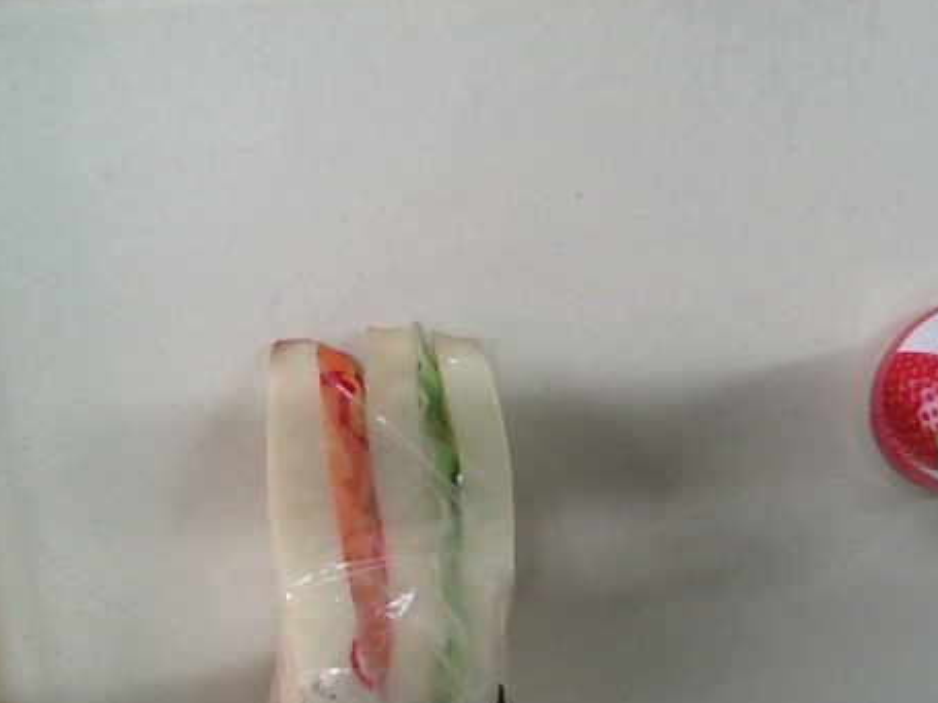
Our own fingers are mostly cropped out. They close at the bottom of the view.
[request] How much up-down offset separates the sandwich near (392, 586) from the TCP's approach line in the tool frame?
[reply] Up 3.3 cm.
